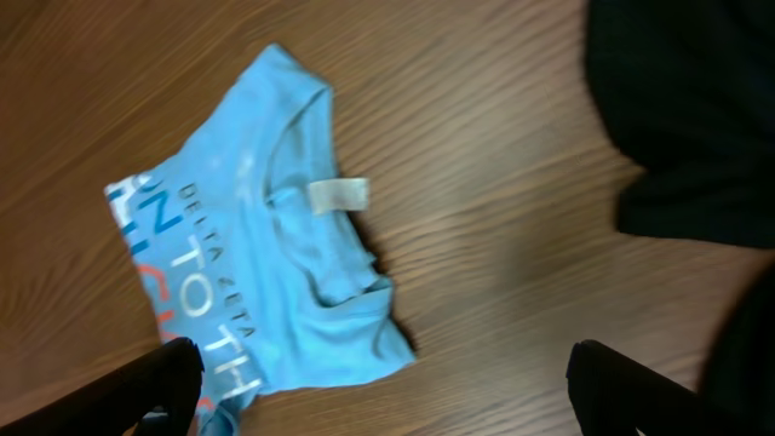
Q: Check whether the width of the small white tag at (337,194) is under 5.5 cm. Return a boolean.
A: true
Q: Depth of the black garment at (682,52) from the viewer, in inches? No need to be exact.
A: 10 in
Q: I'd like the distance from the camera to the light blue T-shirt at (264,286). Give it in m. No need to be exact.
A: 0.33 m
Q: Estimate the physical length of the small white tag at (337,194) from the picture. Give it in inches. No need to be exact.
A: 2 in
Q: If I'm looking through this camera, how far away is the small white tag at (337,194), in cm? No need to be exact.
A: 32 cm
